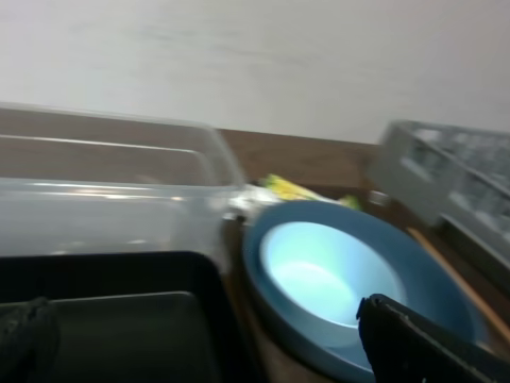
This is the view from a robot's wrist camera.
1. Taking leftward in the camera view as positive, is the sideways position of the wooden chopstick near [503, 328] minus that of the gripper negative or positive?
negative
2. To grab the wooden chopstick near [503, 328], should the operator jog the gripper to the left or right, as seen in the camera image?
right
